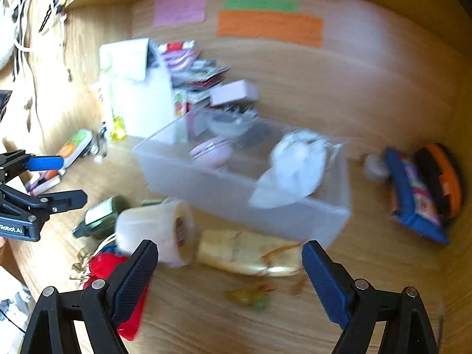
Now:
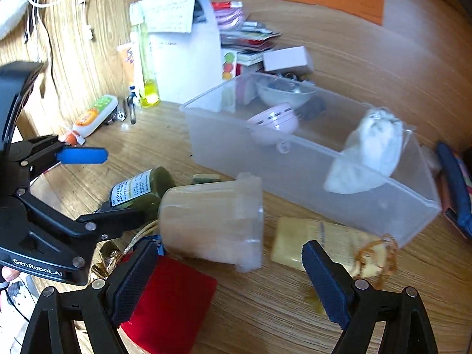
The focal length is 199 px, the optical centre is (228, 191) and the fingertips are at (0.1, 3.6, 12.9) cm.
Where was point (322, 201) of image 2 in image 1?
[250, 215]
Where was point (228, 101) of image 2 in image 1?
[181, 134]
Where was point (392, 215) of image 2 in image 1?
[313, 223]
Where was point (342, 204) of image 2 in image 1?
[267, 216]
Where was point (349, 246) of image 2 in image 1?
[261, 251]
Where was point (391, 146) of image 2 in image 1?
[308, 164]
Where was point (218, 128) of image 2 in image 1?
[164, 162]
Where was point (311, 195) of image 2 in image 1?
[239, 210]
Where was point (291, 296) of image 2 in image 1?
[217, 289]
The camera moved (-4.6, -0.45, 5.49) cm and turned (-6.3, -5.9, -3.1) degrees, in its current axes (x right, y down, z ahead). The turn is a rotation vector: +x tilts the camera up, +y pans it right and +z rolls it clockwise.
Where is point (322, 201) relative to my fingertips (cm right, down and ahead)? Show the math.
In image 1: (250, 215)
Lens distortion: too large to triangulate
Depth by eye ≈ 16.9 cm
Right of the camera ≈ 8.6 cm
Down from the camera ≈ 1.0 cm
From the fingertips = (right, down, depth) − fingertips = (8.6, 1.0, 16.9) − (0.1, 3.6, 12.9) = (8.5, -2.6, 4.0) cm
Between the fingers? no
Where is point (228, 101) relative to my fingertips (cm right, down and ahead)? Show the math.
In image 1: (181, 134)
Lens distortion: too large to triangulate
Depth by eye ≈ 24.9 cm
Right of the camera ≈ 0.0 cm
Down from the camera ≈ -12.1 cm
From the fingertips = (right, down, depth) − fingertips = (0.0, -12.1, 24.9) − (0.1, 3.6, 12.9) = (-0.1, -15.7, 12.0) cm
Between the fingers? no
